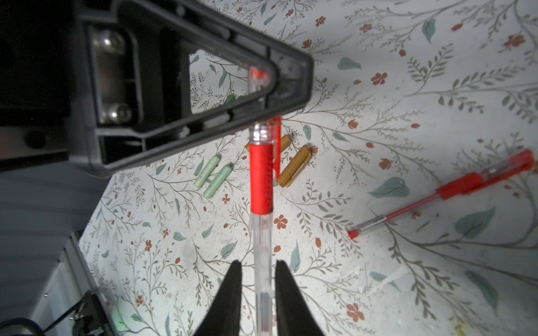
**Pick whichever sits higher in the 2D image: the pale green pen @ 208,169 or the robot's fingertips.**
the pale green pen @ 208,169

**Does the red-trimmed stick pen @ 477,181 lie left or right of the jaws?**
right

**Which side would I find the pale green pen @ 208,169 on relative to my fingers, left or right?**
left

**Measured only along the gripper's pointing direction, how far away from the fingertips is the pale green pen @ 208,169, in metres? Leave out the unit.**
0.205

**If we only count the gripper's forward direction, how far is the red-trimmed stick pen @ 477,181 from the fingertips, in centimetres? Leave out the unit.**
7.1

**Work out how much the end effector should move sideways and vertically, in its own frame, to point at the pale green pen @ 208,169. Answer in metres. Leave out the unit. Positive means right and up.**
[-0.087, -0.054]

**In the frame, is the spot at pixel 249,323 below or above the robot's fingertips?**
below

